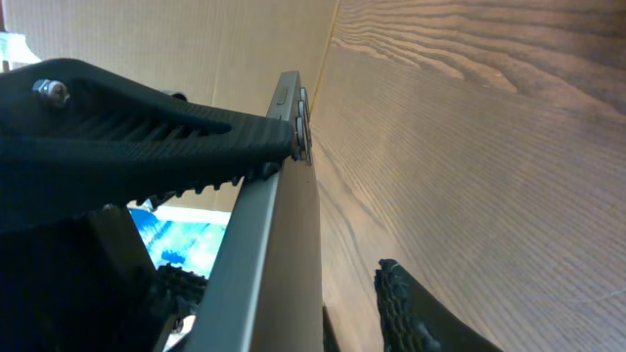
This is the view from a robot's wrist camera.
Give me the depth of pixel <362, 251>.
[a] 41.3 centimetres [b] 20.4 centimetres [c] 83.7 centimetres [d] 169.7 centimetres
[a]
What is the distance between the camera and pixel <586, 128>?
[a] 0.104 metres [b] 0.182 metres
[b]
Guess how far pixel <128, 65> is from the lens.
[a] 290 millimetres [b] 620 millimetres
[b]
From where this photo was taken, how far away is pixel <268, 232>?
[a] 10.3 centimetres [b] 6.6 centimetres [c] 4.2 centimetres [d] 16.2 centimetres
[b]
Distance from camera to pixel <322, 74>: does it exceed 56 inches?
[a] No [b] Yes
[a]
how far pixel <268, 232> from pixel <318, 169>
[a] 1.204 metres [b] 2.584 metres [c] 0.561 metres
[c]
